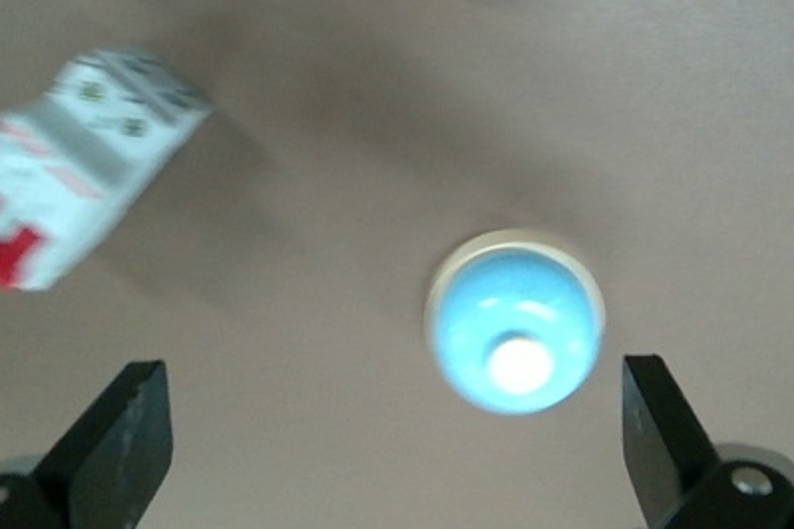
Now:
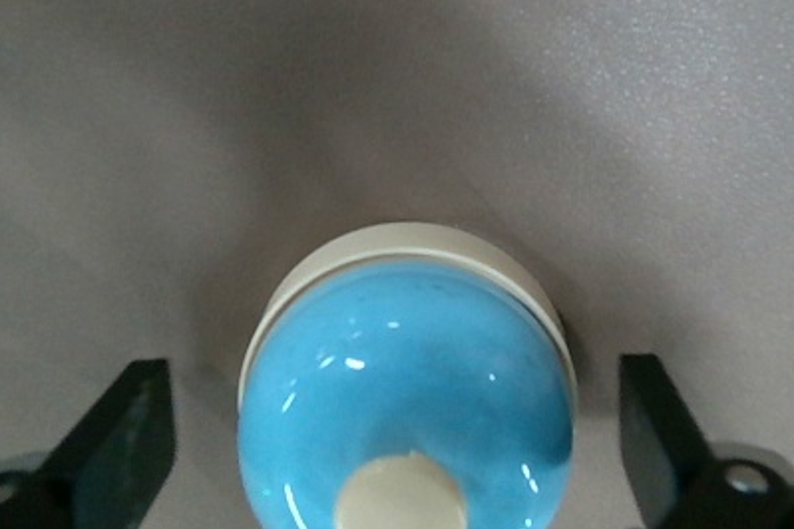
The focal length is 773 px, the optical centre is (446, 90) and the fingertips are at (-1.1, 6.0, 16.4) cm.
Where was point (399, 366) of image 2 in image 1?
[513, 300]
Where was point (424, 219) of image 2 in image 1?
[517, 226]
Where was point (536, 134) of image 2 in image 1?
[566, 178]
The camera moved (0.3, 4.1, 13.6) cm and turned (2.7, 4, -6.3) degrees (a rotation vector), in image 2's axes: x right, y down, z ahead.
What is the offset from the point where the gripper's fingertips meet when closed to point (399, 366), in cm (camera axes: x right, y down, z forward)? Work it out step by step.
In image 1: (513, 300)
Lens distortion: small
Corrected for the turn = (513, 300) rotated by (-2.7, -4, 6.3) degrees = (434, 342)
Disparity in x = 434 - 399 = 35 px
Pixels from centre = 434 - 446 = -12 px
Depth = (focal length × move right - pixels from centre × move ahead) / disparity = (773 × 0.3 - (-12) × 13.6) / 35 = (231.9 - (-163.2)) / 35 = 395.1 / 35 = 11.3 cm
Right of the camera = (x - centre x) × depth / focal length = (399 - 446) × 11.3 / 773 = -0.7 cm
Down from the camera = (y - centre y) × depth / focal length = (366 - 90) × 11.3 / 773 = 4.0 cm
Offset = (right, down, depth) - fingertips = (-0.7, 4.0, 11.3) - (-1.1, 6.0, 16.4) = (0.4, -2.0, -5.1) cm
If I closed now, would that point be between the fingertips? no
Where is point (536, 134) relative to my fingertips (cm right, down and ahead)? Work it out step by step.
In image 1: (566, 178)
Lens distortion: small
Corrected for the turn = (566, 178) rotated by (-2.7, -4, 6.3) degrees = (500, 224)
Disparity in y = 224 - 134 = 90 px
Pixels from centre = 224 - 90 = 134 px
Depth = (focal length × move down - pixels from centre × move ahead) / disparity = (773 × 4.1 - 134 × 13.6) / 90 = (3169.3 - 1822.4) / 90 = 1346.9 / 90 = 15.0 cm
Right of the camera = (x - centre x) × depth / focal length = (536 - 446) × 15.0 / 773 = 1.7 cm
Down from the camera = (y - centre y) × depth / focal length = (134 - 90) × 15.0 / 773 = 0.9 cm
Offset = (right, down, depth) - fingertips = (1.7, 0.9, 15.0) - (-1.1, 6.0, 16.4) = (2.8, -5.1, -1.4) cm
If I closed now, would that point be between the fingertips? no
